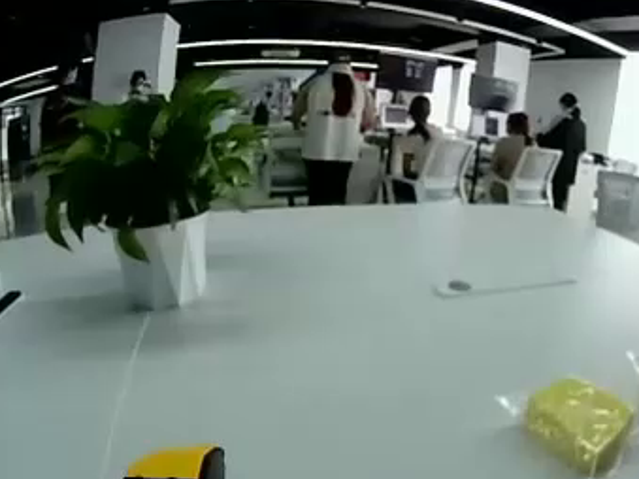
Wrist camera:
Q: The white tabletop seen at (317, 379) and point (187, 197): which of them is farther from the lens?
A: Point (187, 197)
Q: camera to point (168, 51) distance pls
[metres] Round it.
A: About 4.94 m
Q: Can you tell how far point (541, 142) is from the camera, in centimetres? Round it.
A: About 307 cm
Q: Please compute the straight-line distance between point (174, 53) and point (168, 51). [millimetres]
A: About 248 mm
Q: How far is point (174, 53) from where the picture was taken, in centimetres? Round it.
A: About 517 cm
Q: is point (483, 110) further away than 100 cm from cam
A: Yes
